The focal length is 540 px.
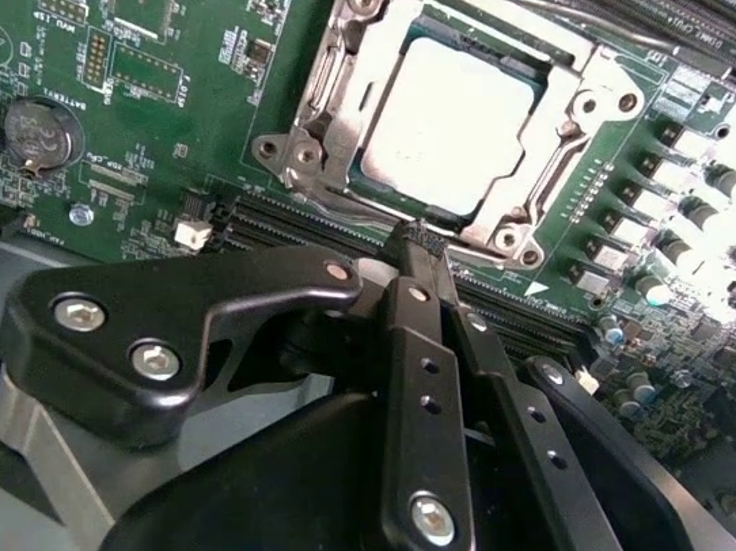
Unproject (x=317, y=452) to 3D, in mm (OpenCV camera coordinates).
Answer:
(-7, 25, 74)

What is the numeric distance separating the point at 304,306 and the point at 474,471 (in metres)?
0.043

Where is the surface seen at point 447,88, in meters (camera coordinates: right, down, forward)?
(0.022, -0.052, 0.152)

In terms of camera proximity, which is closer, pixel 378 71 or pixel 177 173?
pixel 378 71

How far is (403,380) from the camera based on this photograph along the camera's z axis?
85 mm

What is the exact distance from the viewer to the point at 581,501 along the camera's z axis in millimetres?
76

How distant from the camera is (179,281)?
8.7 cm

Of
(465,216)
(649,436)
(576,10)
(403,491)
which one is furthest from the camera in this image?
(649,436)

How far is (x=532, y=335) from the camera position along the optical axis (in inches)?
7.78

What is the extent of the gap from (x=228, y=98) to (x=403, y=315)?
3.81 inches

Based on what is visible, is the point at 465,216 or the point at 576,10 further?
the point at 465,216

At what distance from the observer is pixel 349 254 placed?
184 millimetres

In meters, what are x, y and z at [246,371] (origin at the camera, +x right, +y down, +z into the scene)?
(-0.024, 0.019, 0.104)

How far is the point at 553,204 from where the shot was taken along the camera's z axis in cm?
17.5

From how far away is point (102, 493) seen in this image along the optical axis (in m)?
0.062

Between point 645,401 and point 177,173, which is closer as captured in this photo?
point 177,173

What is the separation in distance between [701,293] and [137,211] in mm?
199

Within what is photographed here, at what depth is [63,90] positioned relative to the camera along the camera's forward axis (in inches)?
6.49

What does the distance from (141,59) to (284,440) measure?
0.134 m

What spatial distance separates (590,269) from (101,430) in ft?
0.518

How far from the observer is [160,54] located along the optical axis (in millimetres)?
158

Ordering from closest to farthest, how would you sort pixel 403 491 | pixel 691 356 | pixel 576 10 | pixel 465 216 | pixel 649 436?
1. pixel 403 491
2. pixel 576 10
3. pixel 465 216
4. pixel 691 356
5. pixel 649 436
